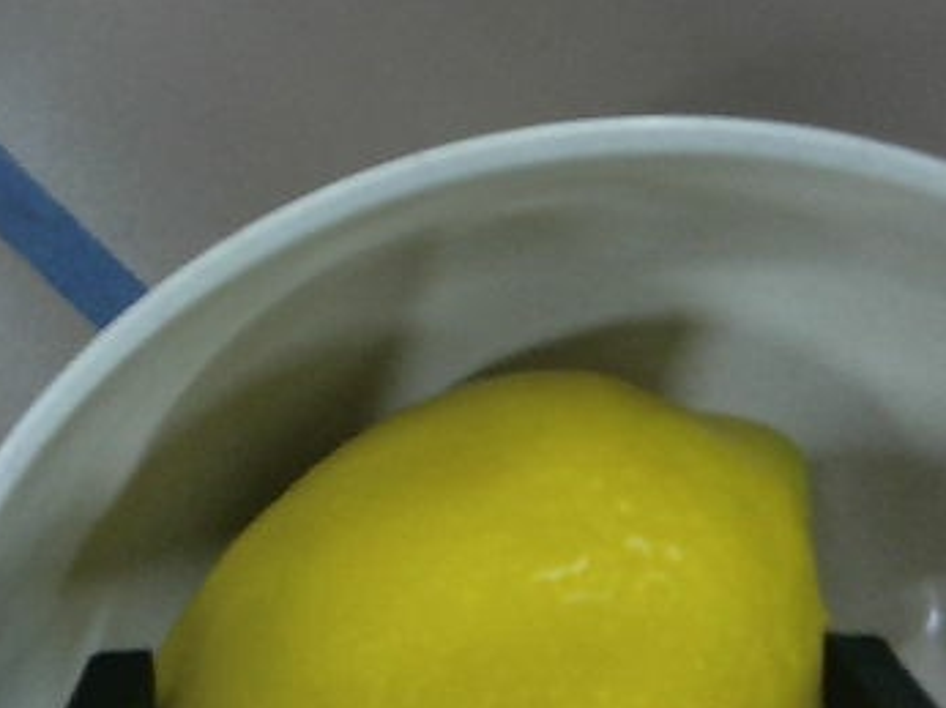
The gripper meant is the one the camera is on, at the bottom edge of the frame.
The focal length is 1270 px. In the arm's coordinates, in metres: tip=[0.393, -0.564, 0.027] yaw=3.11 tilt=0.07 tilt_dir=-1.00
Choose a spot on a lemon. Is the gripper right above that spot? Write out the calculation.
Lemon: pixel (509, 654)
Where the gripper would land: (479, 690)
Gap right in the picture ≈ 0.003 m
Gap up in the picture ≈ 0.015 m
Picture right, in the arm's axes = (cos(yaw), sin(yaw)) = (cos(3.11), sin(3.11)) = (-1.000, 0.032)
Picture up, in the arm's axes = (-sin(yaw), cos(yaw)) = (-0.032, -1.000)
Move = gap right · picture right + gap up · picture up = 0.003 · (-1.000, 0.032) + 0.015 · (-0.032, -1.000) = (-0.003, -0.015) m
Goal = tip + move = (0.393, -0.564) + (-0.003, -0.015) = (0.390, -0.579) m
Length of the move = √((-0.003)² + (-0.015)²) = 0.015 m
Lined up (within 0.02 m)? 0.015 < 0.02, so yes
